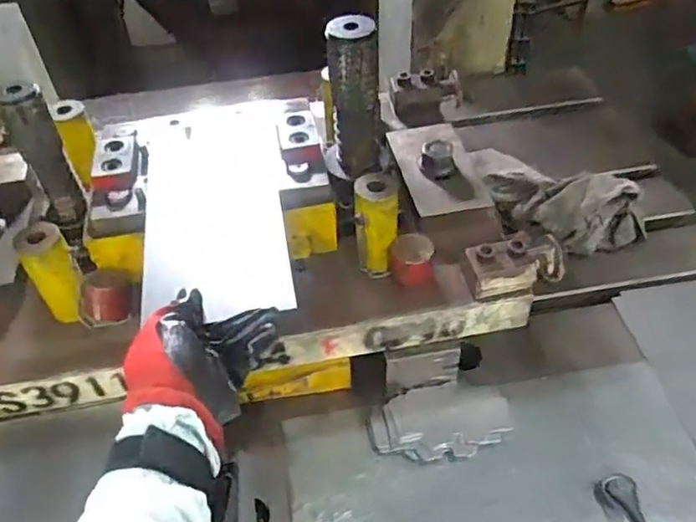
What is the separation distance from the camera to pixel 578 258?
2.680 feet

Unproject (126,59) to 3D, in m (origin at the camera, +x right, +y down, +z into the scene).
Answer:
(-0.781, -0.710, 2.221)

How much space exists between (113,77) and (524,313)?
2.03m

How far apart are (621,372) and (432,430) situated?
21.4 centimetres

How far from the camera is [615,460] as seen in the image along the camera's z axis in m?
0.61

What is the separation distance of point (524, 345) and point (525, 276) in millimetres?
171

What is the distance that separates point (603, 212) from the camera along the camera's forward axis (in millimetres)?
787

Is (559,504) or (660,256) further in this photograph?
(660,256)

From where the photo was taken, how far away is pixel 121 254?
0.60m

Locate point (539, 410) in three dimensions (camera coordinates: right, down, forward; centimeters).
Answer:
(19.4, 15.2, 63.9)

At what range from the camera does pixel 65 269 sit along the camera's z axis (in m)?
0.56

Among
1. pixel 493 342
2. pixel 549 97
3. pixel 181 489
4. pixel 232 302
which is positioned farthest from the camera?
pixel 549 97

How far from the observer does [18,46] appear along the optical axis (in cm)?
111.8

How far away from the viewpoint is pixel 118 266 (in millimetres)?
607

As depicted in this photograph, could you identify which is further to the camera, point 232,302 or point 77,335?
point 77,335

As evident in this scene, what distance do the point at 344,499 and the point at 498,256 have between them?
275 millimetres

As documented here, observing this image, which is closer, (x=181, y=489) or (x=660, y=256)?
(x=181, y=489)

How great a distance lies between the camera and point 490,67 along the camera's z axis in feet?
3.65

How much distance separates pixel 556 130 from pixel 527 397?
0.52 meters

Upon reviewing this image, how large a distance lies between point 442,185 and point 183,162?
272 mm

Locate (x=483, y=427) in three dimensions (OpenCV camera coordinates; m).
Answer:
(0.135, 0.167, 0.630)

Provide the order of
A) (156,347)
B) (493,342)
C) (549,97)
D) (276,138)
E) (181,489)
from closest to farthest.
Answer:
(181,489) < (156,347) < (276,138) < (493,342) < (549,97)

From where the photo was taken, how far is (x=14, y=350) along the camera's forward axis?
1.909 ft
